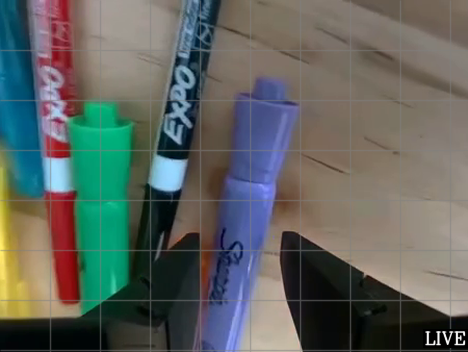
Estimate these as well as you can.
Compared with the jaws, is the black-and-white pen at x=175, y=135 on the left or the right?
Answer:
left
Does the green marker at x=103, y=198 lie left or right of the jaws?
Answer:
left
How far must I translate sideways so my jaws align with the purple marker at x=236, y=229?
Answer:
left 3 millimetres
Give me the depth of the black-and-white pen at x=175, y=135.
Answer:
around 99 millimetres
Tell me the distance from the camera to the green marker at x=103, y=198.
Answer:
around 103 millimetres
